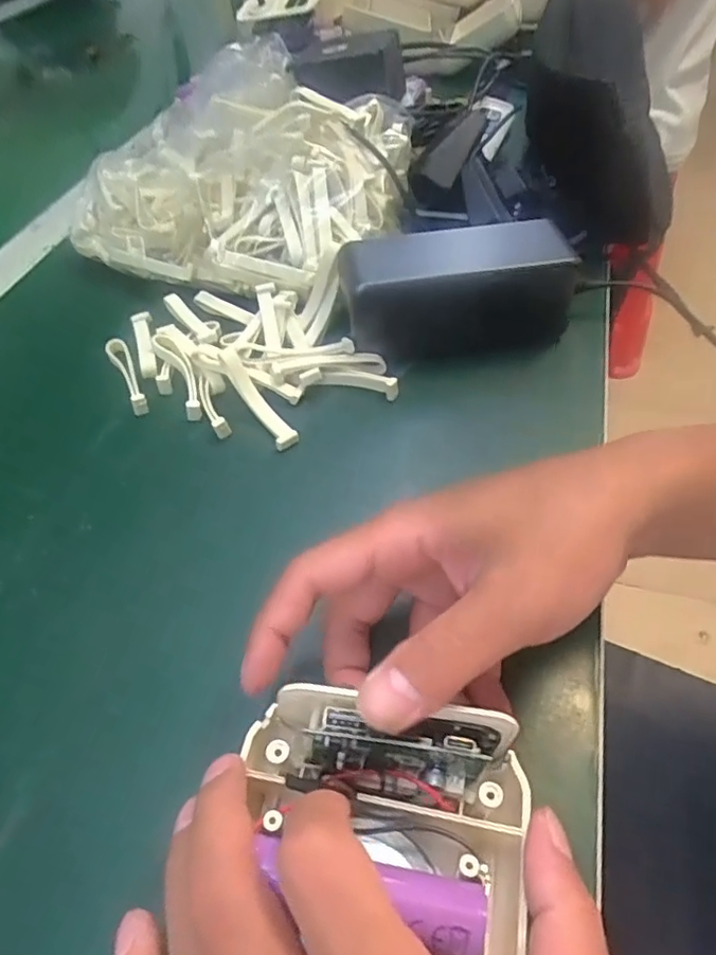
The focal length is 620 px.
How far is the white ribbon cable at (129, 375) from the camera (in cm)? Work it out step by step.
Edges: (111, 338), (146, 413)
Actual size ≈ 4.8 cm
Size in pixels = sqrt((146 - 111)^2 + (413 - 338)^2) = 83 px
Distance from the camera = focal length * actual size / size in pixels = 620 * 4.8 / 83 = 35.9 cm
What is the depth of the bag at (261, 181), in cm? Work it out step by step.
Edges: (92, 164), (409, 164)
Actual size ≈ 21.5 cm
Size in pixels = 409 - 92 = 317 px
Distance from the camera = focal length * actual size / size in pixels = 620 * 21.5 / 317 = 42.1 cm
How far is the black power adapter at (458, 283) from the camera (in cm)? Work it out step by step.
Edges: (346, 305), (577, 280)
Actual size ≈ 13.4 cm
Size in pixels = sqrt((577 - 346)^2 + (305 - 280)^2) = 232 px
Distance from the camera = focal length * actual size / size in pixels = 620 * 13.4 / 232 = 35.8 cm
